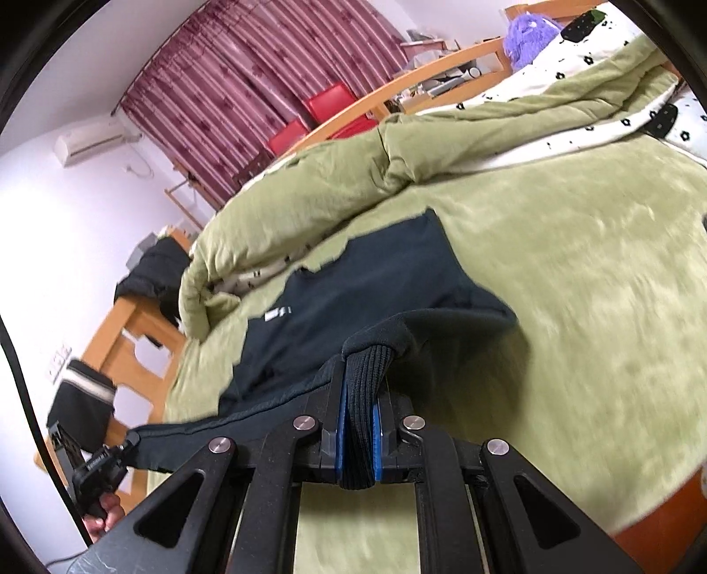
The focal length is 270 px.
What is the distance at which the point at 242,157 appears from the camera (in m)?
2.073

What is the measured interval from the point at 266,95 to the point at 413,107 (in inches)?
50.33

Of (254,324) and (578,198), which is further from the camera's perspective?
(254,324)

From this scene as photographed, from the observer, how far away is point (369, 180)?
0.666 meters

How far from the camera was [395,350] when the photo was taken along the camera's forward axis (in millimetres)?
114

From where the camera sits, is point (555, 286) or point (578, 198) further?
point (578, 198)

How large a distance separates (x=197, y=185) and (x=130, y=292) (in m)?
1.938

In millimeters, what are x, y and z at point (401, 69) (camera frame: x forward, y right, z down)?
(1698, 365, -2008)

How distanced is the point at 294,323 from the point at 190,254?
79.9cm

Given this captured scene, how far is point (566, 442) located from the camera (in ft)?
0.537

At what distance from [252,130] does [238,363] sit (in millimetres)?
2257

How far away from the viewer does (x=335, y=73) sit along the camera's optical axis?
1.691 meters

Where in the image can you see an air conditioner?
(95,139)

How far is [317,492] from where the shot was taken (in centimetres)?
27.6

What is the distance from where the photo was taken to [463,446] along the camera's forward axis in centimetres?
7.1

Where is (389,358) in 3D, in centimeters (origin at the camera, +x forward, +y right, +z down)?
(11.1, 1.3, 2.4)

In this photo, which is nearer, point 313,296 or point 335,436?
point 335,436

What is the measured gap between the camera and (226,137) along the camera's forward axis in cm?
193.4
